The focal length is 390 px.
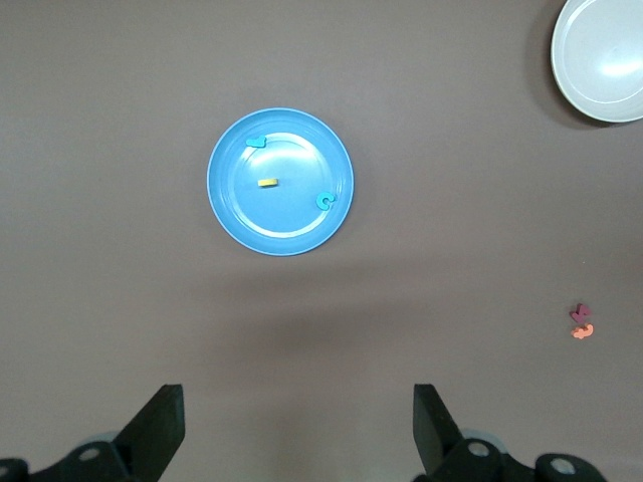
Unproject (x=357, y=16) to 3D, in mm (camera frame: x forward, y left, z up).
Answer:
(515, -43, 305)

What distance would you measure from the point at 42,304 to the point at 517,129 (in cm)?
73.0

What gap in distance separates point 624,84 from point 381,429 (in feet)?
2.01

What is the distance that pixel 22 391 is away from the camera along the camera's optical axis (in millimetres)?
583

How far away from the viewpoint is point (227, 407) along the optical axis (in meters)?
0.60

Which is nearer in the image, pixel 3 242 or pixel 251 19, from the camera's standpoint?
pixel 251 19

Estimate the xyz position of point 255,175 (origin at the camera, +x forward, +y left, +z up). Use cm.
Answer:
(53.8, 9.5, 9.7)

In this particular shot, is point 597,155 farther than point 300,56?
Yes

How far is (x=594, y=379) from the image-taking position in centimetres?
60.9

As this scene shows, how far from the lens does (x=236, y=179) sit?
21.16 inches

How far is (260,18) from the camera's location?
1.679 ft

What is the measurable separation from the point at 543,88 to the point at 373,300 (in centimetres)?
38.2

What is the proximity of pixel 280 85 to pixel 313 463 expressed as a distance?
0.57 meters

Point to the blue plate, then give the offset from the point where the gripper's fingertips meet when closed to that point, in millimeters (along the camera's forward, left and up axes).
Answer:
[280,180], offset (376, 50, 153)

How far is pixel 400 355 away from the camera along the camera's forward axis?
591 mm

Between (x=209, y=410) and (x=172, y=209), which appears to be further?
(x=209, y=410)

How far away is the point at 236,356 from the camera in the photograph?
1.916 ft

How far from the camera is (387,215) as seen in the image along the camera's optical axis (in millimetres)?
559
